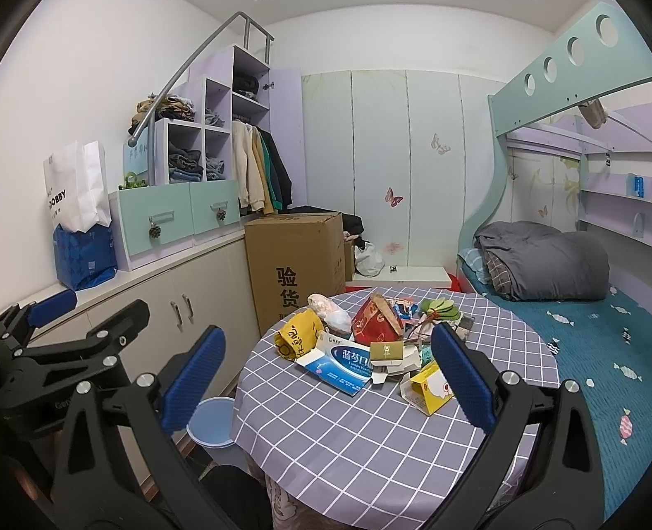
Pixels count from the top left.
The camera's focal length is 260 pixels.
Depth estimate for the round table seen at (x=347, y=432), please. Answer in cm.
around 26 cm
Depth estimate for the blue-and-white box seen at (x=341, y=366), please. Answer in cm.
around 38 cm
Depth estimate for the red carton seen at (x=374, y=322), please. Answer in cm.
around 42 cm
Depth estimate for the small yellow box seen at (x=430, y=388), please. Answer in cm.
around 28 cm
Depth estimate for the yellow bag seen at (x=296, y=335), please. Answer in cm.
around 41 cm
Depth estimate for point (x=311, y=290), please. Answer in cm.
around 122 cm
